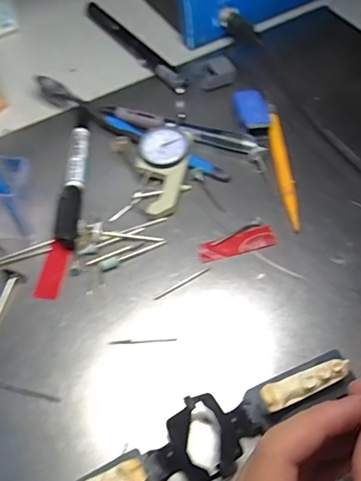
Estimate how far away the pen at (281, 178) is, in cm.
33.9
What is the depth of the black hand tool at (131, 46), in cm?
40.8
